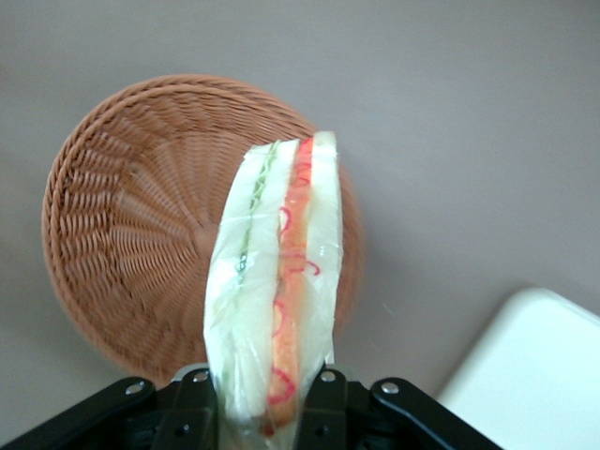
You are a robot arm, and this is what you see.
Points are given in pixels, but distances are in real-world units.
The straight-line distance between the spot at pixel x=15, y=170 and the spot at pixel x=352, y=291 is 37.1 centimeters.
The spot at pixel x=365, y=232 sits 35.8 centimeters from the camera.
The picture puts the spot at pixel x=474, y=398 at a depth of 37.7 centimeters.
